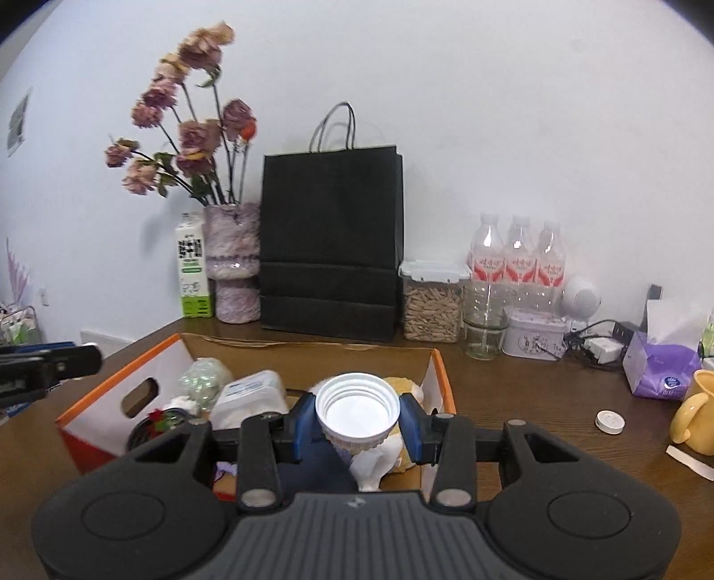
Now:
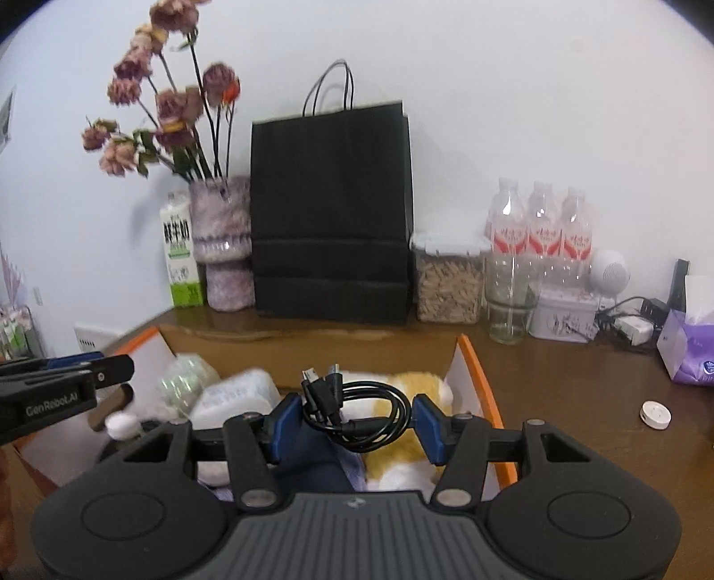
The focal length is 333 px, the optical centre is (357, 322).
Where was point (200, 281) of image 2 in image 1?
[210, 295]
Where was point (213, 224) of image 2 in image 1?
[226, 245]
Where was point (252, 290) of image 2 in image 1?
[258, 305]
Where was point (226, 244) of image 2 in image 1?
[236, 264]
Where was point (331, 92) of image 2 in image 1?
[335, 129]
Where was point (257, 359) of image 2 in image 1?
[266, 364]
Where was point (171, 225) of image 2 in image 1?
[185, 243]
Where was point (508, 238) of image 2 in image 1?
[487, 267]
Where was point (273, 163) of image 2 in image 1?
[282, 194]
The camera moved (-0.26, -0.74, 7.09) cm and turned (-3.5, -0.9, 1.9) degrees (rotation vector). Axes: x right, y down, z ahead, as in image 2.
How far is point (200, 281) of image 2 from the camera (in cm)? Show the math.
In image 1: (210, 295)
Lens distortion: too large to triangulate
Depth ≈ 61.1 cm
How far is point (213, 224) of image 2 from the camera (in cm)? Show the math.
In image 1: (226, 245)
Lens distortion: too large to triangulate
Depth ≈ 51.0 cm
